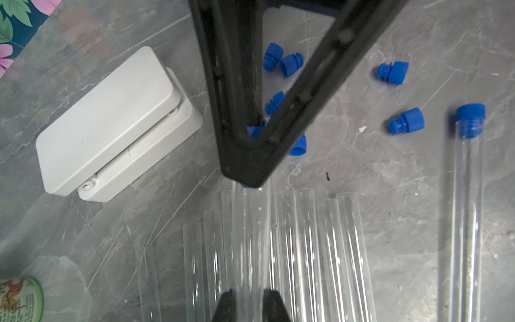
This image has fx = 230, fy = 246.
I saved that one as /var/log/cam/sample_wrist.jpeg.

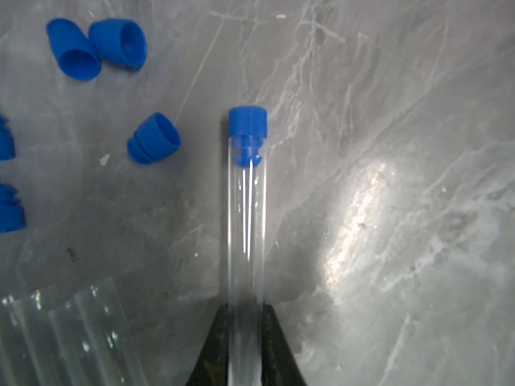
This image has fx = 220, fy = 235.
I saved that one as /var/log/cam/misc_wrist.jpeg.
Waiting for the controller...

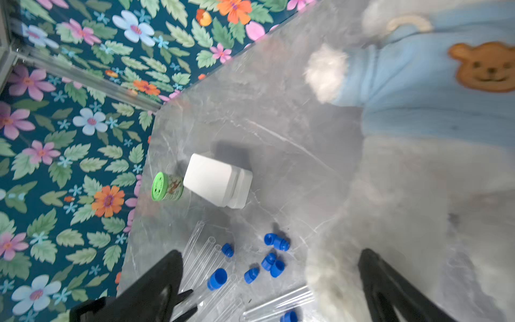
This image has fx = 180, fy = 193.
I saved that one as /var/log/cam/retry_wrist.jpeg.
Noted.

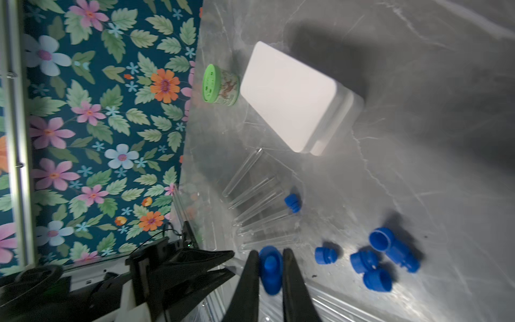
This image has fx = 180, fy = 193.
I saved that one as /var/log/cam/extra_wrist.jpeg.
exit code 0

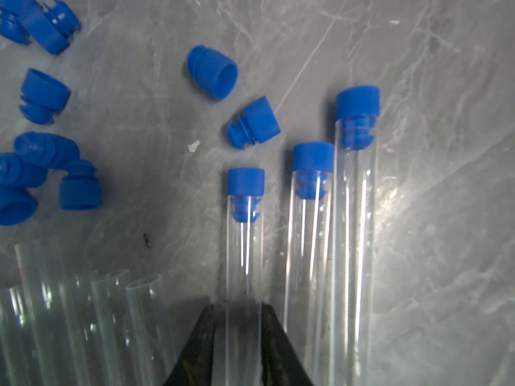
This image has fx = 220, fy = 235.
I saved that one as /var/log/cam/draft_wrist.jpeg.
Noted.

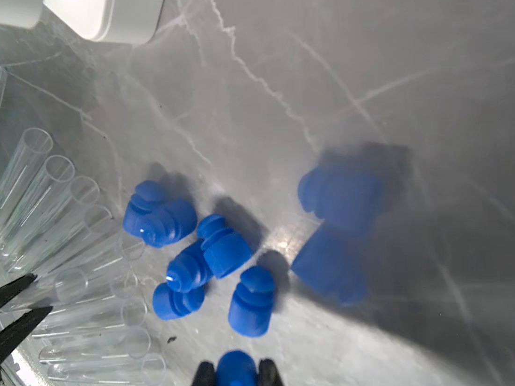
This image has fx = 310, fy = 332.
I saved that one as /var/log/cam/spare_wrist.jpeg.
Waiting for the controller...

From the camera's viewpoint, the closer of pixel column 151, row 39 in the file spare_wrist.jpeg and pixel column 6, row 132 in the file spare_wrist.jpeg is pixel column 151, row 39 in the file spare_wrist.jpeg.
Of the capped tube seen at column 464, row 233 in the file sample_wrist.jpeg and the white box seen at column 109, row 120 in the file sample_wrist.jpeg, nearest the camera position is the capped tube.
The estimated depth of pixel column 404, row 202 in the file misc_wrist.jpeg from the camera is 93 mm.
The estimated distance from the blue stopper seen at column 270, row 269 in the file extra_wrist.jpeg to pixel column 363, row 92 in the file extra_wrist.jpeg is 168 mm.
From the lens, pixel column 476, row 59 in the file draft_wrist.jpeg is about 96 mm away.
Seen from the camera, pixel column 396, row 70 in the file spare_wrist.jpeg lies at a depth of 83 mm.
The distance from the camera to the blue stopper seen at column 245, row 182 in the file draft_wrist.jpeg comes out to 87 mm.
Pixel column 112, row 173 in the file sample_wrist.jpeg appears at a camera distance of 218 mm.
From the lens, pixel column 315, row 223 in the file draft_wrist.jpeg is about 97 mm away.
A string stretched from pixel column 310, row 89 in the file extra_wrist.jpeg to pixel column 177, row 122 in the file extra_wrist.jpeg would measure 644 mm.
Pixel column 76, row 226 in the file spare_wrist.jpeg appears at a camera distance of 178 mm.
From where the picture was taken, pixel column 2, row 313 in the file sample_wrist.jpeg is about 199 mm away.
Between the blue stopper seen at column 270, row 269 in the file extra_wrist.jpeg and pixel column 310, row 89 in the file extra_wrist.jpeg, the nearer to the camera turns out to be the blue stopper seen at column 270, row 269 in the file extra_wrist.jpeg.
